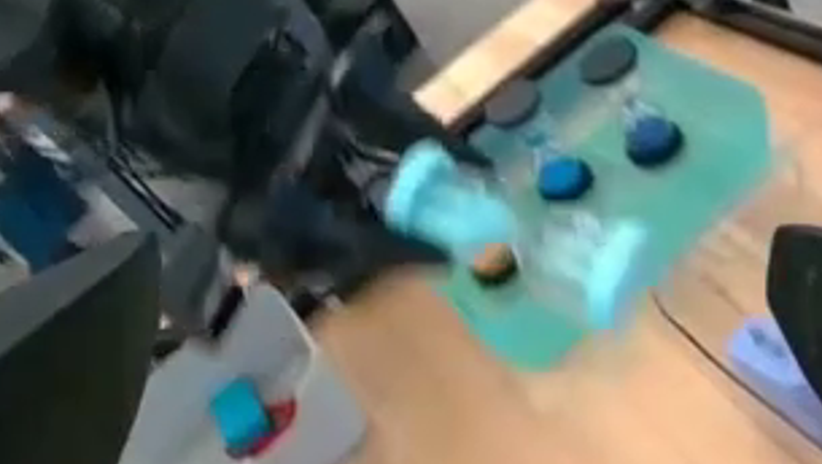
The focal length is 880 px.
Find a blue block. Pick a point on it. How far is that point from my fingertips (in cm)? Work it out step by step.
Where the fingertips would meet: at (480, 265), depth: about 10.9 cm
Blue block: at (766, 365), depth: about 45.2 cm
Forward = object depth - fingertip depth = 45.2 - 10.9 = 34.3 cm
Right of the fingertips: about 18.2 cm
Down from the fingertips: about 11.1 cm
Distance = sqrt(forward^2 + right^2 + down^2) = sqrt(34.3^2 + 18.2^2 + 11.1^2) = 40.4 cm
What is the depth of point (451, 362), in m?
0.650
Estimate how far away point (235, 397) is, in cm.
70.5
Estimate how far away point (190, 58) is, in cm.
33.4
